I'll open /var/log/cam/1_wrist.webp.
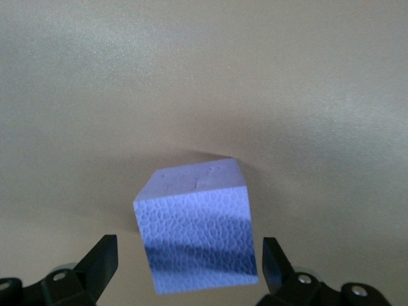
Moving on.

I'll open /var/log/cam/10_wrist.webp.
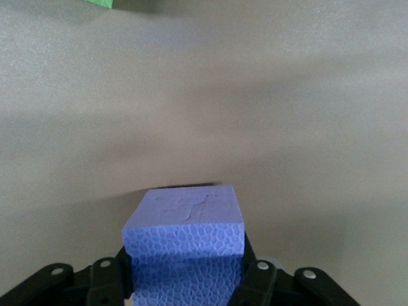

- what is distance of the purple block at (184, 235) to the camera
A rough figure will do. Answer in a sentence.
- It's roughly 5 inches from the lens.
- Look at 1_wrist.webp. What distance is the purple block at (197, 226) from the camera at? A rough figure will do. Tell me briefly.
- Maybe 5 inches.
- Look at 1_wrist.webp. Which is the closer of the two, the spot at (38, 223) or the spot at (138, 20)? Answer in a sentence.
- The spot at (138, 20) is the nearer one.
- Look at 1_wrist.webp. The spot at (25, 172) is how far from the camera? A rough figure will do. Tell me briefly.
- Looks like 7 inches.
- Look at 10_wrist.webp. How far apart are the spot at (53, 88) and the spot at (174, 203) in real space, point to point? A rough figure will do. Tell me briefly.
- Straight line: 4 inches.
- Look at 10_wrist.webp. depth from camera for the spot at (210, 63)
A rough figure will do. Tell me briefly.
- 6 inches, roughly.
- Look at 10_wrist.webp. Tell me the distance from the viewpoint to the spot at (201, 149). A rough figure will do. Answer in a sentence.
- Its depth is about 7 inches.
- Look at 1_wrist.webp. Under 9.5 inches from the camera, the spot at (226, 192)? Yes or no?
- Yes
